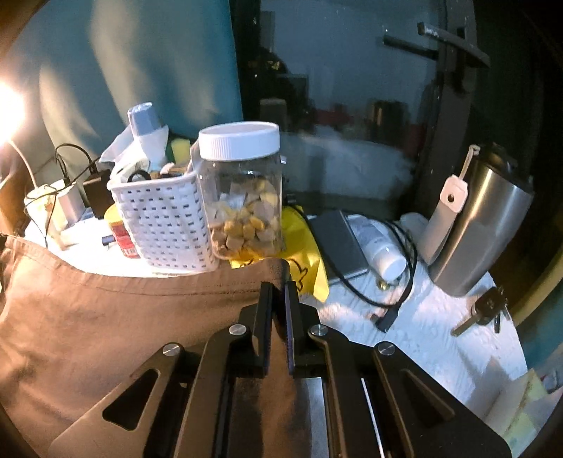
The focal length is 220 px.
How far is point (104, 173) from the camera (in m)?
0.229
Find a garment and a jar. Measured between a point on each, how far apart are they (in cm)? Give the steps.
Garment: at (106, 317), depth ≈ 14.4 cm
Jar: at (243, 190), depth ≈ 16.5 cm
Offset in the image plane ≈ 17.4 cm
Depth offset = 16.5 - 14.4 = 2.1 cm
Total distance = √(offset in the image plane² + depth offset²) = √(17.4² + 2.1²) = 17.5 cm
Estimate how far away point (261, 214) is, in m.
0.175
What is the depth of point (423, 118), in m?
0.251
